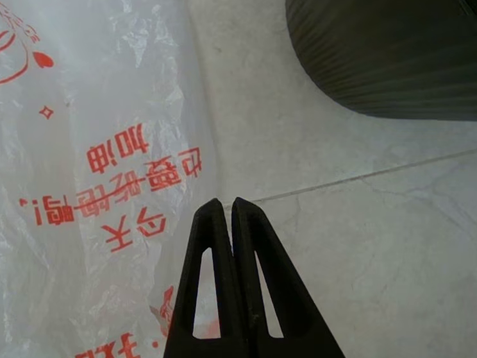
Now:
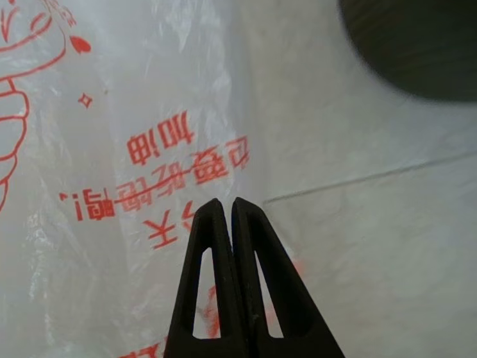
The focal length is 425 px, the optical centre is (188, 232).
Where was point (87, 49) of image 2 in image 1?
[50, 64]
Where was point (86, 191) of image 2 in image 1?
[45, 197]
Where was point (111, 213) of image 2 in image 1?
[70, 218]
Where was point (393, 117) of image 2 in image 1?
[341, 130]
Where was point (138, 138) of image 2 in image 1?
[97, 148]
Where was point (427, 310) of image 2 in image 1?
[378, 312]
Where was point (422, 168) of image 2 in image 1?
[368, 178]
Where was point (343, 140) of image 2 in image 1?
[296, 151]
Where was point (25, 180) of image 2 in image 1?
out of view
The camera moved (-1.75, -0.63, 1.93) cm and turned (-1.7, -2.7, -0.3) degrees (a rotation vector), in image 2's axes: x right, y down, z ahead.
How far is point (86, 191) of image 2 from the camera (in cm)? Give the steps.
Same point in image 1: (45, 197)
Lens distortion: small
Corrected for the turn = (45, 197) rotated by (1.7, 2.7, 0.3) degrees = (67, 184)
Shift in x = 67 - 86 = -19 px
Pixels from centre = 67 - 188 = -121 px
Depth = (focal length × move right - pixels from centre × move ahead) / shift = (425 × (-1.75) - (-121) × 1.93) / (-19) = (-743.75 - (-233.53)) / (-19) = -510.22 / (-19) = 26.9 cm
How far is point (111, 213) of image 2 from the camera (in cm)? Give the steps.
Same point in image 1: (70, 218)
Lens distortion: small
Corrected for the turn = (70, 218) rotated by (1.7, 2.7, 0.3) degrees = (91, 205)
Shift in x = 91 - 111 = -20 px
Pixels from centre = 91 - 188 = -97 px
Depth = (focal length × move right - pixels from centre × move ahead) / shift = (425 × (-1.75) - (-97) × 1.93) / (-20) = (-743.75 - (-187.21)) / (-20) = -556.54 / (-20) = 27.8 cm
